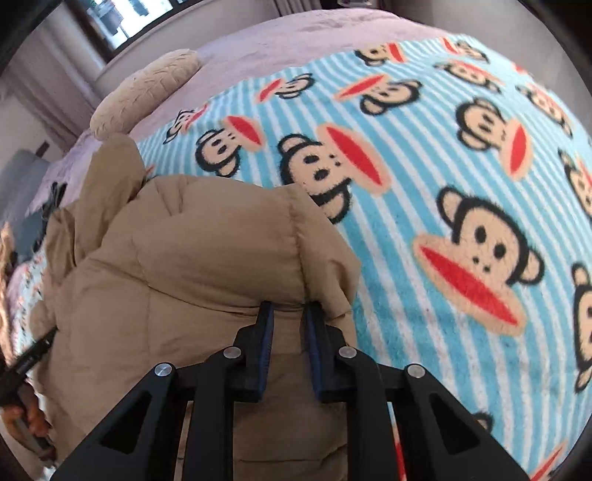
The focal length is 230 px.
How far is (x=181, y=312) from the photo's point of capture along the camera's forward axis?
11.1 cm

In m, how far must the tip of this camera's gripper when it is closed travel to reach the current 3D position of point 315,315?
0.035

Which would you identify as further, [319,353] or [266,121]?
[266,121]

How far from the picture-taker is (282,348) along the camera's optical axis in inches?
3.96

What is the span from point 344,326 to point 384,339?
2.0 centimetres

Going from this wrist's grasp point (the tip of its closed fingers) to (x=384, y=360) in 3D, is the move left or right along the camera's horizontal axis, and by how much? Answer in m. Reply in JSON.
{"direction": "right", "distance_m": 0.042}

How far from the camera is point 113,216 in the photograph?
0.139 metres

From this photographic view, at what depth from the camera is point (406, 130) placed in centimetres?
12.8

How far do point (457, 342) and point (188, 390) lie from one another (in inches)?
4.52

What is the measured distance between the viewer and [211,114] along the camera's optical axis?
0.222m

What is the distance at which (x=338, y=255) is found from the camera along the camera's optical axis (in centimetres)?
10.0

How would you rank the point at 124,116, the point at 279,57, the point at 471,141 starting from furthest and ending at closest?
the point at 124,116 → the point at 279,57 → the point at 471,141

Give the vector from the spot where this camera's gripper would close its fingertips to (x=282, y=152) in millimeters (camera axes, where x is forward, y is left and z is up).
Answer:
(27, 7, 109)

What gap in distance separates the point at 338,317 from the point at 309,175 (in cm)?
8.9

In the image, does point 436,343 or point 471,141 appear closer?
point 436,343

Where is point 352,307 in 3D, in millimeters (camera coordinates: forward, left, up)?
(103, -30, -27)

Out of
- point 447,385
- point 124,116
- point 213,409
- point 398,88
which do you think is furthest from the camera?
point 124,116

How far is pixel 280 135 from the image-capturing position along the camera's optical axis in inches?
6.50

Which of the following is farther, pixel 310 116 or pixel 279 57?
pixel 279 57

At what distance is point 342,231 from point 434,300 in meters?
0.060

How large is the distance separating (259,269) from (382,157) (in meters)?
0.104

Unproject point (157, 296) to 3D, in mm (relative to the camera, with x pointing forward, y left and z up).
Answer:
(115, 78, -26)

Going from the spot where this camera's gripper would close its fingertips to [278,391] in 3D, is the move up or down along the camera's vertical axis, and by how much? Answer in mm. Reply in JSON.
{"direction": "down", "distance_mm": 26}

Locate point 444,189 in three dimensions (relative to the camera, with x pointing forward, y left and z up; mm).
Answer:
(106, -89, 36)

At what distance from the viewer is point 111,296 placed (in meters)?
0.110

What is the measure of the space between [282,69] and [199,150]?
17.4cm

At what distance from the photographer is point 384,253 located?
0.107m
